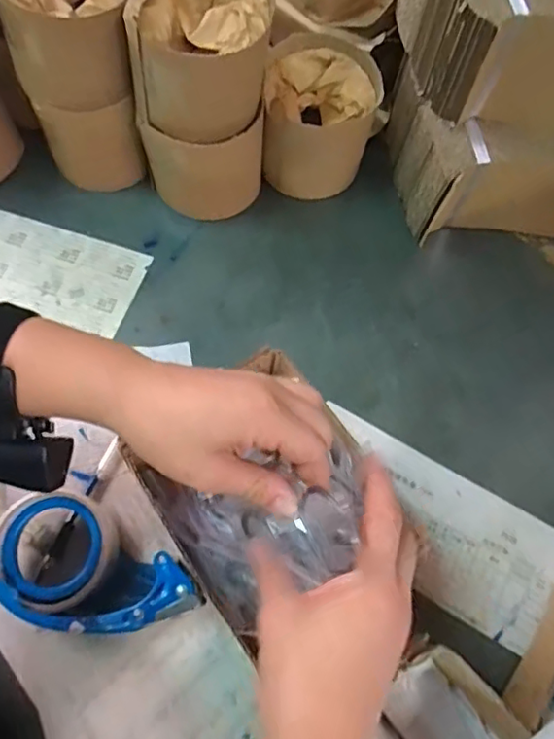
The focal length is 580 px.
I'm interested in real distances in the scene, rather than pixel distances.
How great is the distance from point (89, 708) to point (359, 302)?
15.91 inches

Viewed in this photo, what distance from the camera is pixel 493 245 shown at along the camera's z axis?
1.981ft

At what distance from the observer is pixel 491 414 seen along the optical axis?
0.536m

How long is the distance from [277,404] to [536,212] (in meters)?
0.409

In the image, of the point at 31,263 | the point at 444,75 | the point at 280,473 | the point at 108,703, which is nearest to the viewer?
the point at 280,473

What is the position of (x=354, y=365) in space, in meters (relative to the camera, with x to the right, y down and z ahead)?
(0.073, -0.005, 0.557)

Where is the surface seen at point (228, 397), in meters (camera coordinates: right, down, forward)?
(-0.025, 0.014, 0.305)

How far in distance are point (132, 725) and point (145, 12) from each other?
542 millimetres

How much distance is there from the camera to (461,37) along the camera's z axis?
0.463m

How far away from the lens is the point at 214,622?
0.463 metres

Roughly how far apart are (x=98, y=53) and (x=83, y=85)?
0.045 meters

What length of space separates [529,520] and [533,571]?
0.041m

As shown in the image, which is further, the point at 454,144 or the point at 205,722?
the point at 454,144

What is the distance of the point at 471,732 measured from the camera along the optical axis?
41.0 cm

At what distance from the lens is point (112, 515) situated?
49.1cm

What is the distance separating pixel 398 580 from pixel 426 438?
247mm

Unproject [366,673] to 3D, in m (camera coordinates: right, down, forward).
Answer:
(0.040, 0.135, 0.272)

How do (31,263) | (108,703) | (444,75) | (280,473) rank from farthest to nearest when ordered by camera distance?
1. (31,263)
2. (444,75)
3. (108,703)
4. (280,473)

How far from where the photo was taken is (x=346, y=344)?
0.563 m

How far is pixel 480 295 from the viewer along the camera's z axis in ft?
1.878

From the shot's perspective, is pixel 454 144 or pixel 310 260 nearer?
pixel 454 144

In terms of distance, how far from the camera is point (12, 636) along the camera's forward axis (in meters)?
0.454

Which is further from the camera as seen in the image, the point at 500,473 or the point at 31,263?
the point at 31,263
